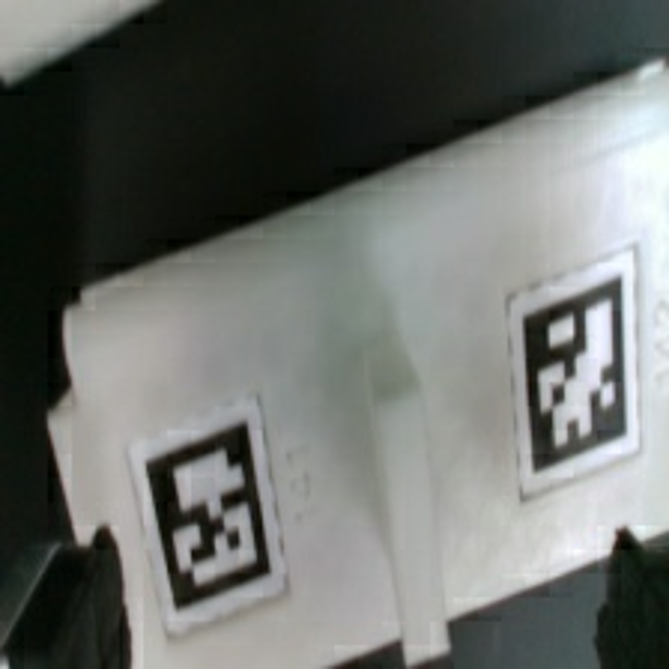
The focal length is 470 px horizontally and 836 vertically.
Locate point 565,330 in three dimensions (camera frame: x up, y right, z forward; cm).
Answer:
(0.0, 4.7, 9.8)

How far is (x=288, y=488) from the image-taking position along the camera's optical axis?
3.80 inches

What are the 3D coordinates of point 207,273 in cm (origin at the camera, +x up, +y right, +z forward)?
(0.6, -2.5, 9.0)

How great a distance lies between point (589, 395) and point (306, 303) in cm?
6.1

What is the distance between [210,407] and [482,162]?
0.194ft

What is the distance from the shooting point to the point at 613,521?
0.105m

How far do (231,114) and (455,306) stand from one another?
4.9 centimetres

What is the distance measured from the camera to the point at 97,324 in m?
0.089

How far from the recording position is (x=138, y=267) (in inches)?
3.73

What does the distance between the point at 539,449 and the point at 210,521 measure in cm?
6.9

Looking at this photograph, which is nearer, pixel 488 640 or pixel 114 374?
pixel 114 374

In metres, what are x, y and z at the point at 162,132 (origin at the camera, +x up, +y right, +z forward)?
(0.021, -0.034, 0.092)

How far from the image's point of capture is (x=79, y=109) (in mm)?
90

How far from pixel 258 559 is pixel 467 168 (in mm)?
61

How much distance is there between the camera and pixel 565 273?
3.76 inches

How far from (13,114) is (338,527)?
0.255 ft

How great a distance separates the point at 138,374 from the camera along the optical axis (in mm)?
90

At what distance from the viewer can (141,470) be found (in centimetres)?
9.3

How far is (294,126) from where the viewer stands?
3.66 inches
